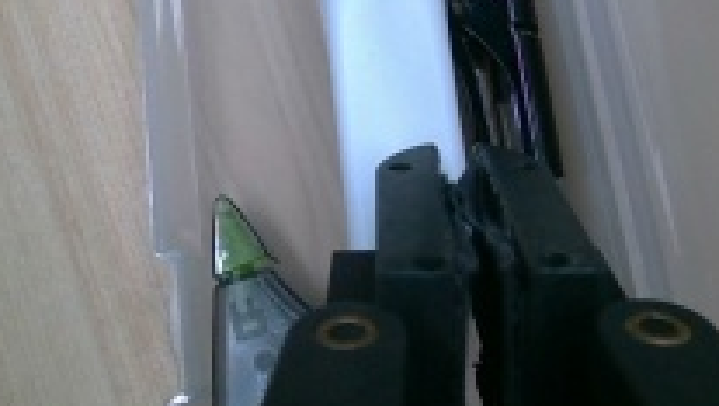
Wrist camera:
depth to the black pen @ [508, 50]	4.2 inches
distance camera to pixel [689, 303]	5.1 inches
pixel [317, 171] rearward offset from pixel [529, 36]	1.2 inches
